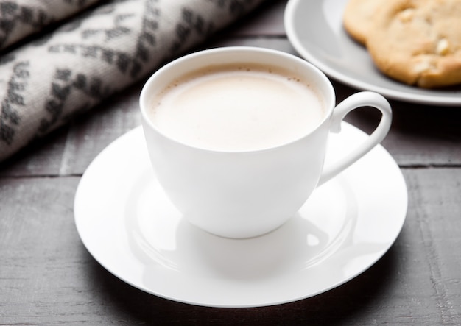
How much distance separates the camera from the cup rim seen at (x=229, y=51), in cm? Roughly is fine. 44
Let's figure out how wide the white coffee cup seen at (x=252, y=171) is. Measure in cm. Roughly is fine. 8
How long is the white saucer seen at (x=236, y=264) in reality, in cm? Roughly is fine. 14
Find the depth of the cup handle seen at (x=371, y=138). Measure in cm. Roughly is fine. 41
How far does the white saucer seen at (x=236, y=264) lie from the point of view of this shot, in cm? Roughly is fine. 39
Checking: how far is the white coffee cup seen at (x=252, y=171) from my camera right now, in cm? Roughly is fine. 38
